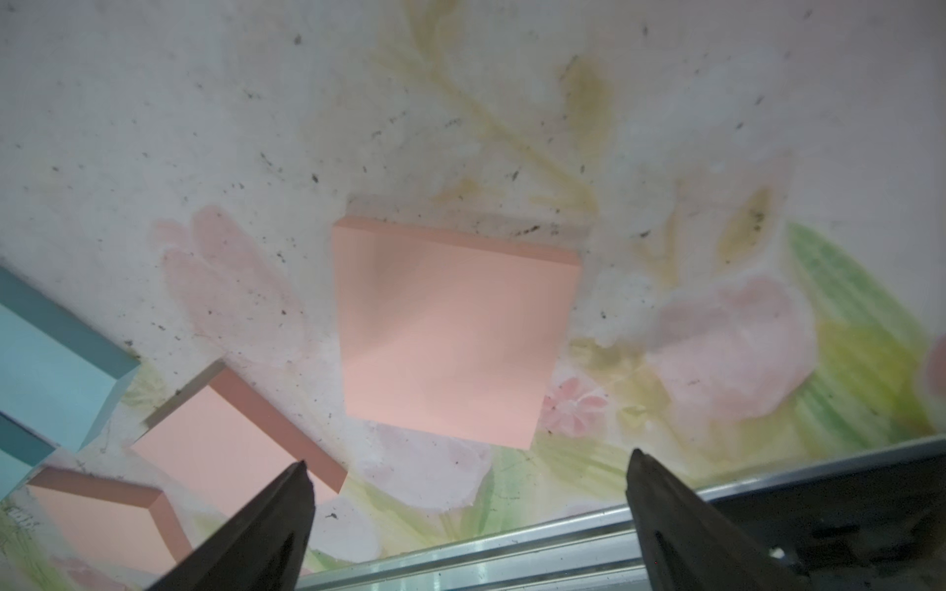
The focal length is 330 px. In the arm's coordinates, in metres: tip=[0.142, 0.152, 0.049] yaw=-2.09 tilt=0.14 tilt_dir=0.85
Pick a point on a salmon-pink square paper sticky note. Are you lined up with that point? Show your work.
Salmon-pink square paper sticky note: pixel (450, 332)
Where the gripper would land: (481, 398)
Gap right in the picture ~ -0.012 m
Gap up in the picture ~ 0.027 m
Picture right, in the arm's axes = (cos(yaw), sin(yaw)) = (cos(-2.09), sin(-2.09)) = (-0.496, -0.868)
Picture up, in the arm's axes = (-sin(yaw), cos(yaw)) = (0.868, -0.496)
Move = gap right * picture right + gap up * picture up = -0.012 * (-0.496, -0.868) + 0.027 * (0.868, -0.496) = (0.029, -0.003) m
Goal = tip + move = (0.142, 0.152) + (0.029, -0.003) = (0.171, 0.149) m
Length of the move = sqrt(0.029**2 + (-0.003)**2) = 0.029 m
Lined up (within 0.02 m)? 0.029 >= 0.02, so no
